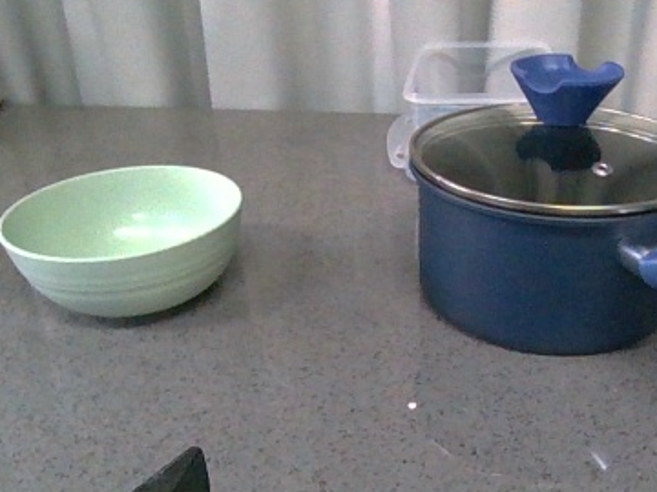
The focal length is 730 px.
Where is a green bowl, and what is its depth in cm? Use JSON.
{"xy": [106, 241], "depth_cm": 46.7}
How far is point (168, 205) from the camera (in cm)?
48.1
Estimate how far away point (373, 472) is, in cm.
31.4
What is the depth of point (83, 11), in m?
0.75
